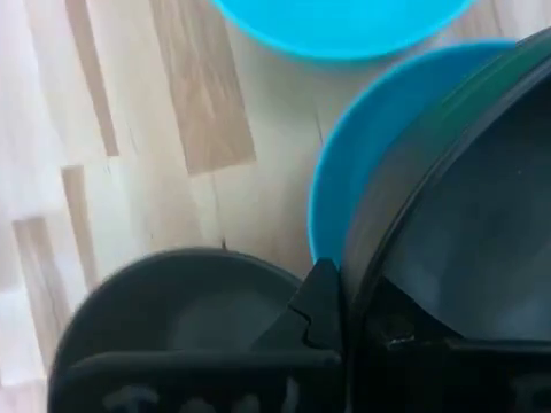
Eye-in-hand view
How much more distant from the viewpoint is the surface at column 46, row 349 than the surface at column 395, row 272?
A: 14.3 centimeters
B: 6.8 centimeters
A

does the surface at column 288, row 242 sit further than 40 centimeters away from the lens
A: Yes
B: No
B

how far away is the surface at column 445, row 223 from the camera in this shot
A: 56.4 centimeters
B: 12.2 centimeters
C: 26.2 centimeters
D: 5.7 centimeters
B

Hey, which is nearer the camera, the surface at column 49, row 135 or the surface at column 550, row 244?
A: the surface at column 49, row 135
B: the surface at column 550, row 244
B

What distance separates the surface at column 47, row 117 from the camera?
A: 50.6 centimeters
B: 26.4 centimeters
B

how far apart the surface at column 395, row 272 and the surface at column 550, row 244
A: 9.0 centimeters
B: 3.9 centimeters
C: 2.6 centimeters
D: 5.9 centimeters
D

